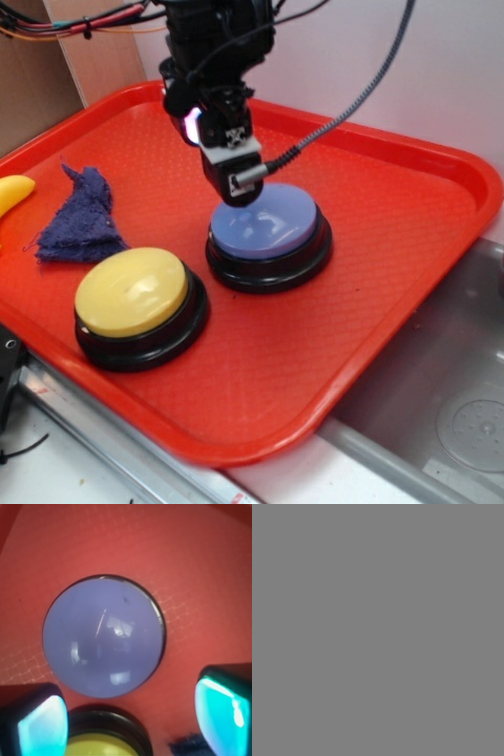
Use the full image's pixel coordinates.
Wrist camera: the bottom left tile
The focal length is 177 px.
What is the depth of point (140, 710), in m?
0.138
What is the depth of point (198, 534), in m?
0.134
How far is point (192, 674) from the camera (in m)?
0.139
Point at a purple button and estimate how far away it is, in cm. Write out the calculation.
Location: (103, 636)
Edges: (103, 576), (103, 698)
Apparent span = 698 − 576 = 122 px
Actual span ≈ 7.0 cm
Depth = focal length × actual span / apparent span = 177 × 7.0 / 122 = 10.2 cm
